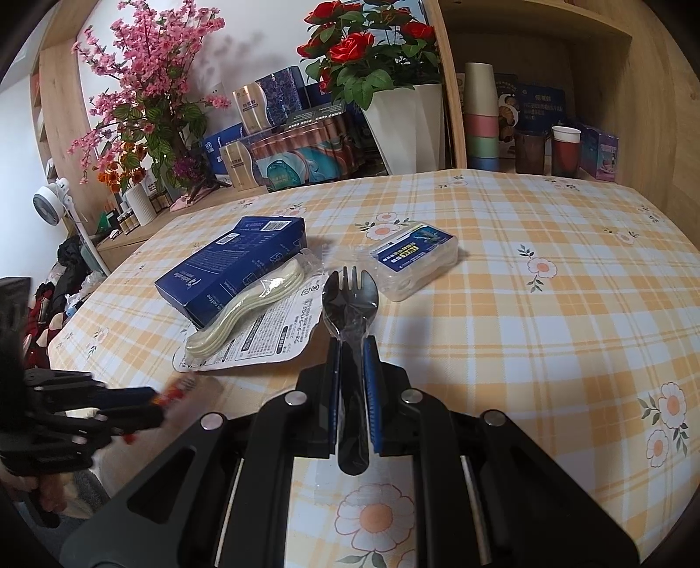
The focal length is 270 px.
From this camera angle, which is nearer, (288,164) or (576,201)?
(576,201)

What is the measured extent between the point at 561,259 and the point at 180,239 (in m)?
0.632

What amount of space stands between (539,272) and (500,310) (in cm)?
6.6

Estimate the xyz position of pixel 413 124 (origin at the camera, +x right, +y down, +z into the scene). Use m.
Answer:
(0.113, -0.282, 0.420)

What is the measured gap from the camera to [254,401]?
0.162m

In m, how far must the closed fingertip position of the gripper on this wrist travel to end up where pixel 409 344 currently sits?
0.061

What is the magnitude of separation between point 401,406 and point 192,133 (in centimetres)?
125.6

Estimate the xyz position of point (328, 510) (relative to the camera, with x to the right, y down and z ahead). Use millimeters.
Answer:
(-11, 117, 99)

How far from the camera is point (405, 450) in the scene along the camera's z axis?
6.6 cm

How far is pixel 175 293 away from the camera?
20.5cm

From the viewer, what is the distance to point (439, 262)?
214mm

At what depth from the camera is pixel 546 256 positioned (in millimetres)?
210

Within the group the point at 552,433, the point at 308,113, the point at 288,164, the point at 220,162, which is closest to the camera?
the point at 552,433

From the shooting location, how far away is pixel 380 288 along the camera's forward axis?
22.0 centimetres

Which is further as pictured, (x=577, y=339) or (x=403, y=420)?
(x=577, y=339)

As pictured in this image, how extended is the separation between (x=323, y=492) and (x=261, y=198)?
54.9cm

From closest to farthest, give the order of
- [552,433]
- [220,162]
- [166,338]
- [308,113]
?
[552,433], [166,338], [308,113], [220,162]

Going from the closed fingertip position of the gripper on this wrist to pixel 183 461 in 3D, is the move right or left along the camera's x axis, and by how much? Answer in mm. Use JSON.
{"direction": "left", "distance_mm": 45}

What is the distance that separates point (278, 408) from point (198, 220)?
2.044 ft

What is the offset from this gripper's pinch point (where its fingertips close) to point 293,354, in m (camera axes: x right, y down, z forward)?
(-0.032, 0.004, 0.010)

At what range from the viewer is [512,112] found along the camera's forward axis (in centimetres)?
46.3

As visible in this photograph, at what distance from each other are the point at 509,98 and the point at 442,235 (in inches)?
21.15

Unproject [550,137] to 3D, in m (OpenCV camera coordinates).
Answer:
(0.412, -0.294, 0.382)

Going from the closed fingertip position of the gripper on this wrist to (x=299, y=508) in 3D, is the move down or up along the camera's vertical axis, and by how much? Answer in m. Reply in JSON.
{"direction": "down", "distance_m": 0.083}

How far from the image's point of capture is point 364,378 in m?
0.095

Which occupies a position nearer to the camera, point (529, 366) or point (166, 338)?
point (529, 366)

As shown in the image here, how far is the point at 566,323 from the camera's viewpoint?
149 mm
